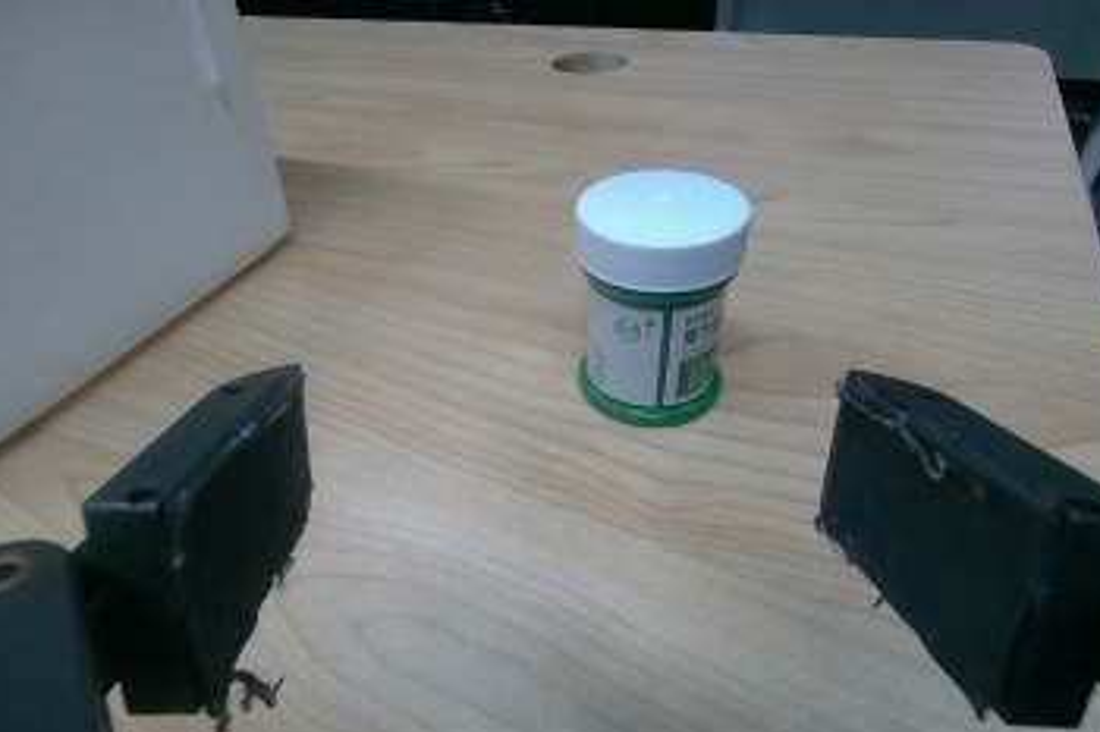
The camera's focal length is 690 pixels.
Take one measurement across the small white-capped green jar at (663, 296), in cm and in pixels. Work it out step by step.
Actual size ≈ 6.4 cm
Endpoints: (663, 171), (663, 425)
Size in the image = 425 − 171 = 254 px
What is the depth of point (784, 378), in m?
0.19
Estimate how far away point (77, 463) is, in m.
0.19
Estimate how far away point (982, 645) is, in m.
0.07
